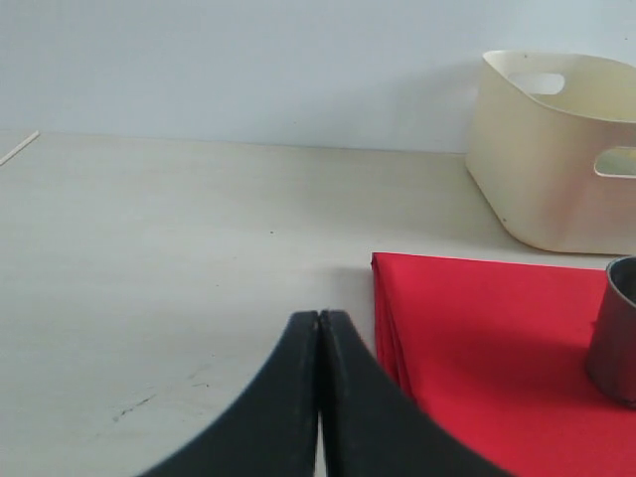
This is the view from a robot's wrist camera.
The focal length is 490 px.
farther target (the spot at pixel (520, 398), the spot at pixel (317, 145)): spot at pixel (317, 145)
farther from viewpoint the spot at pixel (22, 201) vs the spot at pixel (455, 92): spot at pixel (455, 92)
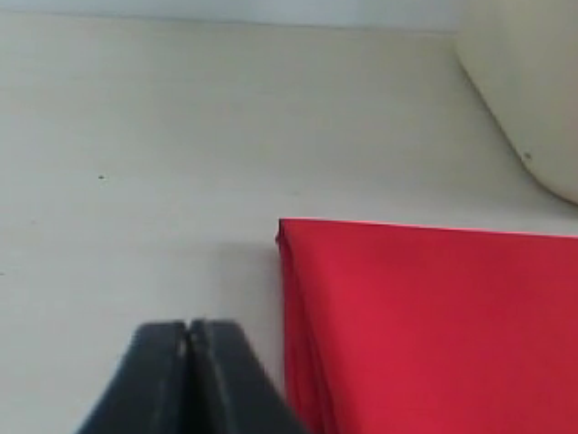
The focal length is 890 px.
farther target (the spot at pixel (409, 62), the spot at pixel (489, 389)): spot at pixel (409, 62)
farther from viewpoint the spot at pixel (130, 104) vs the spot at pixel (245, 312): spot at pixel (130, 104)
